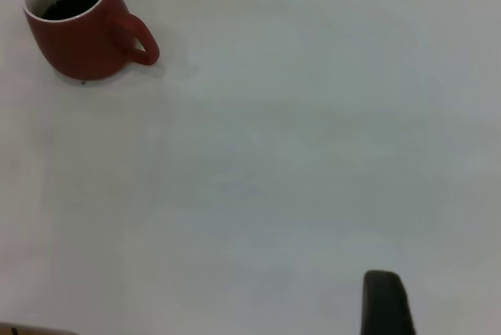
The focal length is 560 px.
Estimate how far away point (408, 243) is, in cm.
48.6
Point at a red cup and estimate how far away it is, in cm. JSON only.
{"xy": [88, 46], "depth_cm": 53.6}
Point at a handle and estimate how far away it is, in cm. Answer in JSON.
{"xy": [147, 57], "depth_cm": 56.3}
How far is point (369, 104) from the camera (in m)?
0.556
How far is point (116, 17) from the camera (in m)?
0.531
